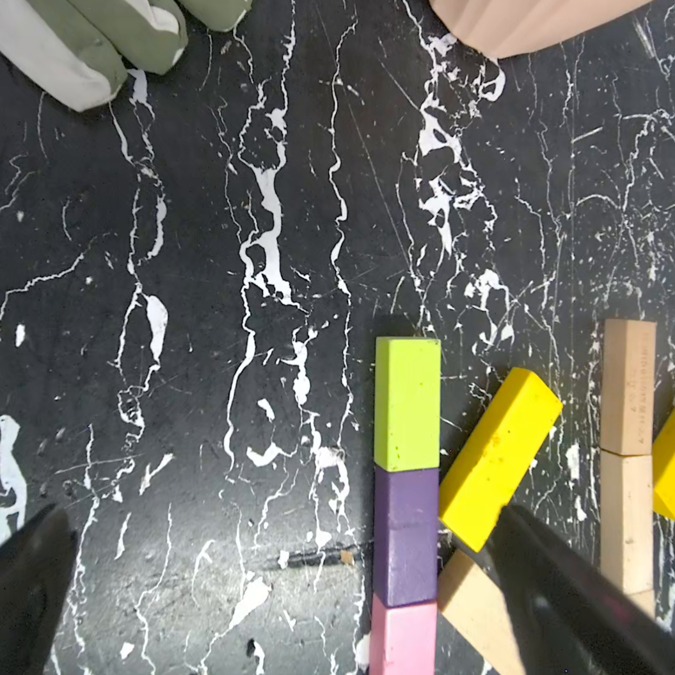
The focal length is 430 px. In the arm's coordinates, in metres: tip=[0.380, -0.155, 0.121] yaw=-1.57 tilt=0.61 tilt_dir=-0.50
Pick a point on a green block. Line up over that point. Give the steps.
Green block: pixel (407, 357)
Going straight down, the gripper lands at: (216, 416)
Error right in the picture ≈ 0.092 m
Error up in the picture ≈ 0.024 m
Picture right, in the arm's axes = (cos(yaw), sin(yaw)) = (cos(-1.57), sin(-1.57)) = (0.001, -1.000)
Picture up, in the arm's axes = (-sin(yaw), cos(yaw)) = (1.000, 0.001)
Move = error right · picture right + error up · picture up = 0.092 · (0.001, -1.000) + 0.024 · (1.000, 0.001) = (0.024, -0.092) m
Target = tip + move = (0.380, -0.155) + (0.024, -0.092) = (0.404, -0.247) m
Length of the move = √(0.024² + (-0.092)²) = 0.095 m
Already lined up (within 0.02 m)? 0.095 ≥ 0.02, so no
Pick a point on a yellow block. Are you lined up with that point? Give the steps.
Yellow block: pixel (492, 462)
Going straight down, the gripper lands at: (216, 416)
Error right in the picture ≈ 0.143 m
Error up in the picture ≈ -0.029 m
Picture right, in the arm's axes = (cos(yaw), sin(yaw)) = (cos(-1.57), sin(-1.57)) = (0.001, -1.000)
Picture up, in the arm's axes = (-sin(yaw), cos(yaw)) = (1.000, 0.001)
Move = error right · picture right + error up · picture up = 0.143 · (0.001, -1.000) + (-0.029) · (1.000, 0.001) = (-0.029, -0.143) m
Target = tip + move = (0.380, -0.155) + (-0.029, -0.143) = (0.351, -0.298) m
Length of the move = √((-0.029)² + (-0.143)²) = 0.146 m
Lined up (within 0.02 m)? 0.146 ≥ 0.02, so no
